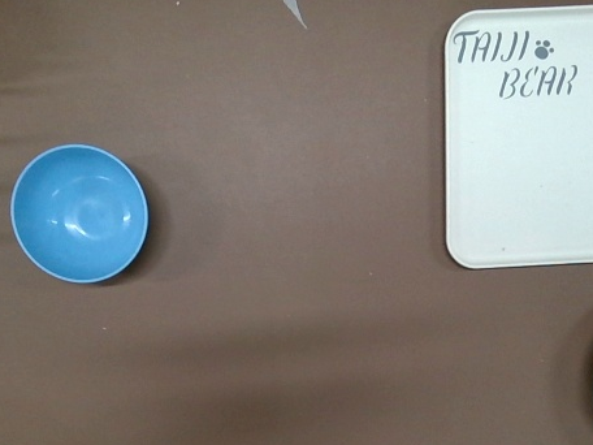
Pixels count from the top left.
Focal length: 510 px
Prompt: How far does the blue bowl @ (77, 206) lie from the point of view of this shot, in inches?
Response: 20.8 inches

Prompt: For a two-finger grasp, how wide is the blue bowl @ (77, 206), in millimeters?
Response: 130 millimeters

